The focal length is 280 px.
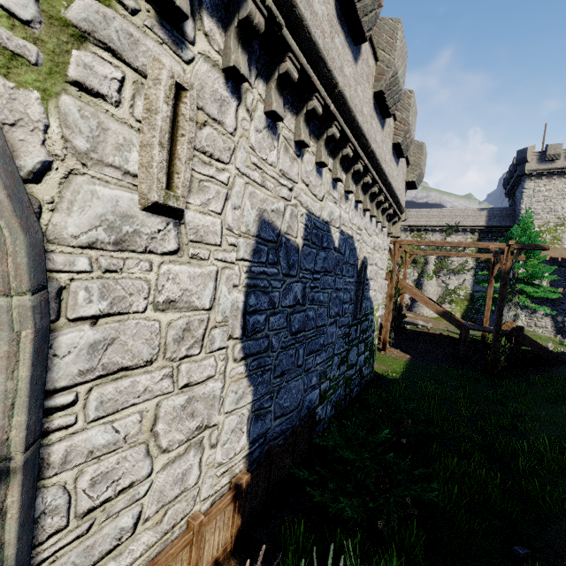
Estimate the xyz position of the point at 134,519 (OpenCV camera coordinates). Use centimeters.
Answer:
(-170, 272, 325)

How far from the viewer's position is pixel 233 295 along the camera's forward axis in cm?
437

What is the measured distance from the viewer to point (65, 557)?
265cm

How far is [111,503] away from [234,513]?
8.04 ft

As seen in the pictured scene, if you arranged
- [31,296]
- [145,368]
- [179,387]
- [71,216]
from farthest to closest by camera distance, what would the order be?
[179,387] → [145,368] → [71,216] → [31,296]

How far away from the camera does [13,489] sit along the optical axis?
2074 millimetres

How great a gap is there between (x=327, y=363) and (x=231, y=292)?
513 cm

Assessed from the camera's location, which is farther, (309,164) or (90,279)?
(309,164)

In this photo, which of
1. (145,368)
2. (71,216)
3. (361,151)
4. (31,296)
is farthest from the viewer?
(361,151)

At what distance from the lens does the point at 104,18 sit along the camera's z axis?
243 cm

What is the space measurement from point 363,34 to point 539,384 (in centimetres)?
1703

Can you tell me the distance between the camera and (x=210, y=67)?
3.45 metres

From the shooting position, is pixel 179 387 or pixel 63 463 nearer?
pixel 63 463

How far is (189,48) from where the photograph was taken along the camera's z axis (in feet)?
10.4

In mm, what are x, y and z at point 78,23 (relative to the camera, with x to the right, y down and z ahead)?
(-1649, -2091, 2279)

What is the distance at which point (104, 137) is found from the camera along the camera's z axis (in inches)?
99.9

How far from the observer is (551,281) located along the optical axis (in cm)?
4012

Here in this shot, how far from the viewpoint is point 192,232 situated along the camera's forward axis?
3.50 meters

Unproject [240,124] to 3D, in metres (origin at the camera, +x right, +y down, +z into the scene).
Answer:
(-0.60, -2.26, 4.03)

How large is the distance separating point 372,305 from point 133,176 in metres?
11.5

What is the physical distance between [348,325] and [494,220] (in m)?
41.1

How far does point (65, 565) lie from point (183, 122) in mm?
4531

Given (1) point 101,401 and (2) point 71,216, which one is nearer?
(2) point 71,216
